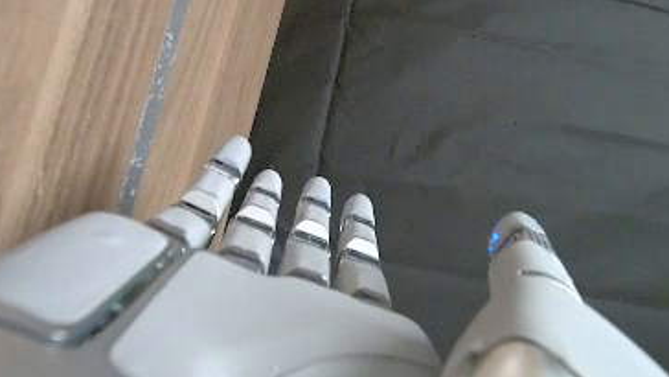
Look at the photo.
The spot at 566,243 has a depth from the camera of 52 centimeters.
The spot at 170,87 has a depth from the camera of 25 centimeters.
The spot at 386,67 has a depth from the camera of 52 centimeters.
